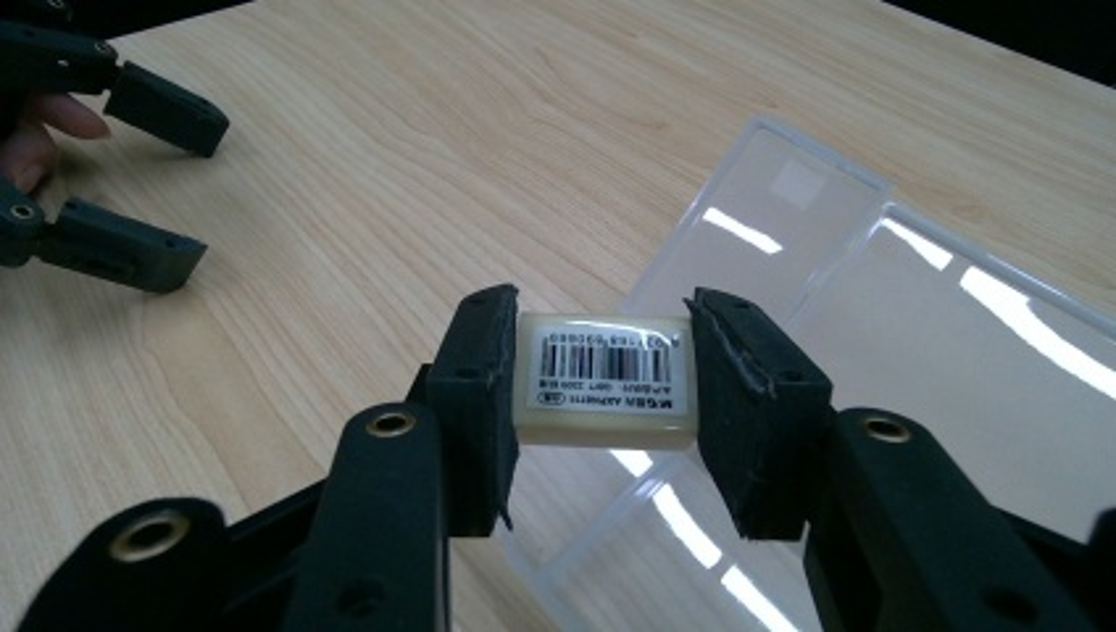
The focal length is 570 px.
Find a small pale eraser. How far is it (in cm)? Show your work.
Location: (606, 380)
Opposite edges: (603, 446), (606, 317)
Size in the image = sqrt((606 - 603)^2 + (446 - 317)^2) = 129 px
Real size: about 2.2 cm
Distance = focal length * real size / size in the image = 570 * 2.2 / 129 = 9.7 cm
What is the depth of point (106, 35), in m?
0.32
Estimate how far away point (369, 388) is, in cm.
18.3
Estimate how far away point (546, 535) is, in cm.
15.7
